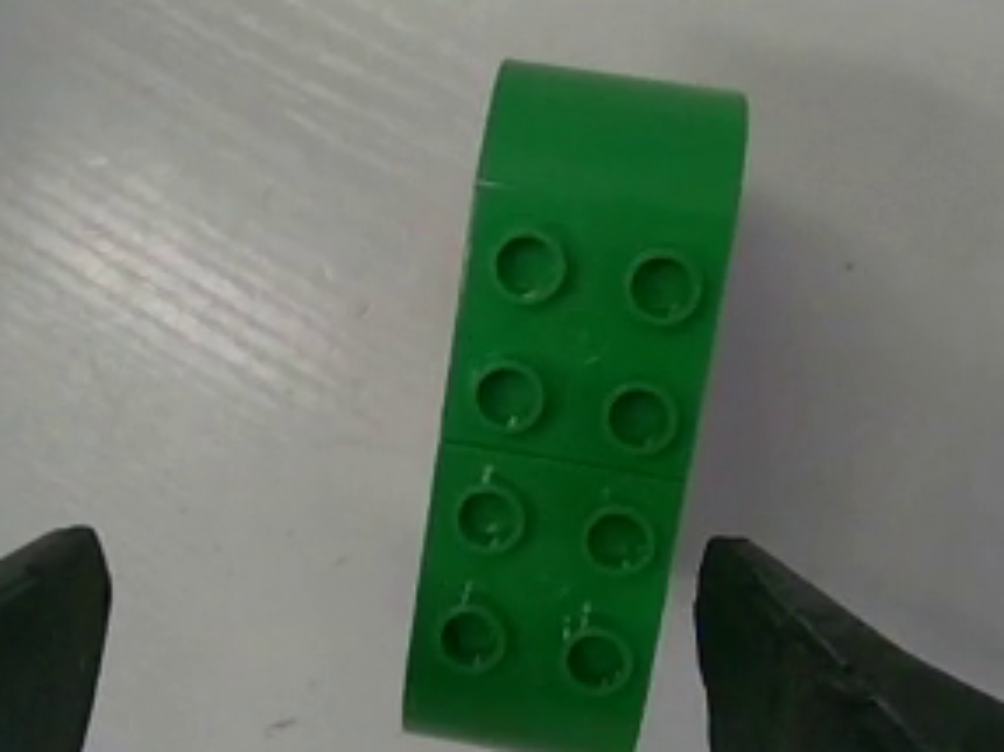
longest dimension the green lego at (606, 201)
Report lengths in meters. 0.086 m
Can I get the width of the green lego at (606, 201) in meters? 0.030 m
